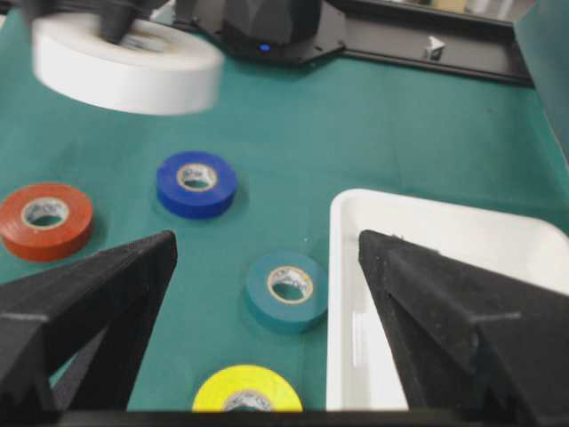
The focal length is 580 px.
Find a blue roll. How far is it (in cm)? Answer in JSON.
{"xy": [196, 182], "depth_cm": 52.9}
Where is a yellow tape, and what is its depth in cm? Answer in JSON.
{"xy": [250, 387], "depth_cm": 38.4}
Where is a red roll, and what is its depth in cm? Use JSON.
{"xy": [46, 218], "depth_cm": 47.3}
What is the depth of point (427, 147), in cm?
63.4
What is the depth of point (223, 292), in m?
0.454
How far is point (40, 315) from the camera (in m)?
0.090
